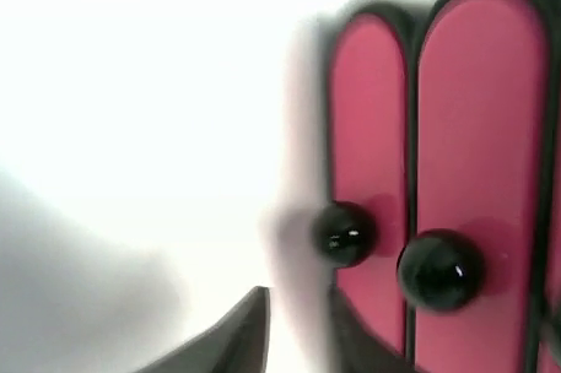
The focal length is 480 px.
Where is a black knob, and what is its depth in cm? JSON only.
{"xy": [441, 263], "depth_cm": 15.1}
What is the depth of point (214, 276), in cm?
23.1
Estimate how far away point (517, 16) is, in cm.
12.8
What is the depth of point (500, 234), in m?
0.142
